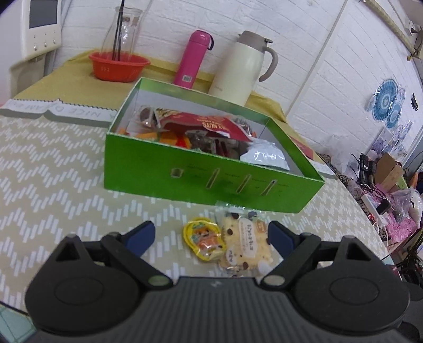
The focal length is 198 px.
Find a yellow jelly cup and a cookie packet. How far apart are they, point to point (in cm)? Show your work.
Yellow jelly cup: at (205, 242), depth ≈ 17.2 cm
Cookie packet: at (247, 244), depth ≈ 19.1 cm
Gap in the image plane ≈ 4.3 cm
Depth gap = 19.1 - 17.2 = 1.9 cm
Straight-line distance = √(gap in the image plane² + depth gap²) = √(4.3² + 1.9²) = 4.7 cm
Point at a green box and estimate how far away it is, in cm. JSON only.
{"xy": [211, 177], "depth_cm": 20.1}
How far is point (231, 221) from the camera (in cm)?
20.3
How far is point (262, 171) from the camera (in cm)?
21.0
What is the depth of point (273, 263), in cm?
19.9
